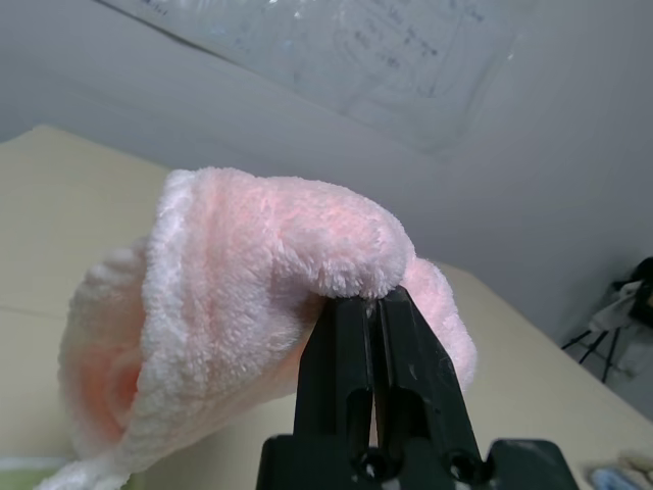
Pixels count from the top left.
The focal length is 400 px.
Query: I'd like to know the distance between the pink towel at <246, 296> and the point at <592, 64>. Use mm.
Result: About 1786 millimeters, straight-line.
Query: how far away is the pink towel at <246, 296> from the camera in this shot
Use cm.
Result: I'd estimate 10.3 centimeters.
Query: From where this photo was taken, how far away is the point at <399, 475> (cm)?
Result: Its depth is about 6.1 centimeters.
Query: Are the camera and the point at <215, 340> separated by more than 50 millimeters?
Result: Yes
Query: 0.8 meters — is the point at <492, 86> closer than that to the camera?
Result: No
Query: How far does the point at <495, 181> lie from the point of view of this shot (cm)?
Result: It's about 154.1 centimeters away.
